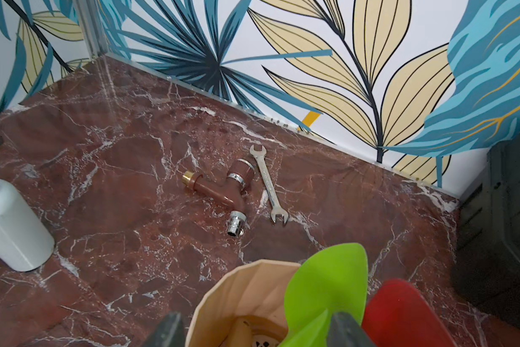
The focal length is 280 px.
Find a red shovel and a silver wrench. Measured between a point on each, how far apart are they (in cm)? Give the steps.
Red shovel: at (410, 333), depth ≈ 15.5 cm
Silver wrench: at (268, 182), depth ≈ 45.0 cm
Offset in the image plane ≈ 8.8 cm
Depth offset = 45.0 − 15.5 = 29.5 cm
Total distance = √(offset in the image plane² + depth offset²) = √(8.8² + 29.5²) = 30.8 cm
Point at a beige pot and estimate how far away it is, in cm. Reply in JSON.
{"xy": [239, 283], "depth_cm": 25.4}
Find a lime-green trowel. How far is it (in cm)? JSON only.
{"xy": [326, 292], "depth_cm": 22.3}
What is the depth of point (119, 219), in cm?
38.7
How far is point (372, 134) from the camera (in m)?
0.518
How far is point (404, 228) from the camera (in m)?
0.434
